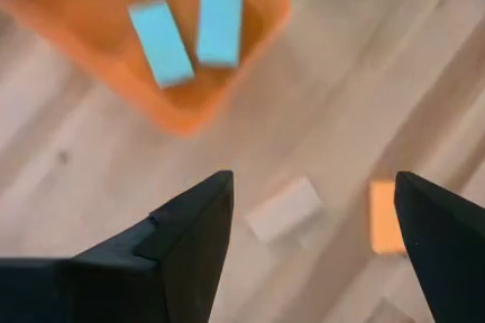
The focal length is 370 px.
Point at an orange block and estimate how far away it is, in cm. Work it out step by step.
Pixel: (386, 236)
Endpoints: (386, 181), (388, 252)
Apparent size = sqrt((388 - 386)**2 + (252 - 181)**2) = 71 px
Physical size ~ 6.2 cm
Depth = focal length * physical size / apparent size = 370 * 6.2 / 71 = 32.3 cm
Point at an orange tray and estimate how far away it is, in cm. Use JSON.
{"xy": [76, 15], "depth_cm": 28.3}
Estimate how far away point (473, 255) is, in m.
0.070
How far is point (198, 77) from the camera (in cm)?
29.9
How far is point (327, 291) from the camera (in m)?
0.323
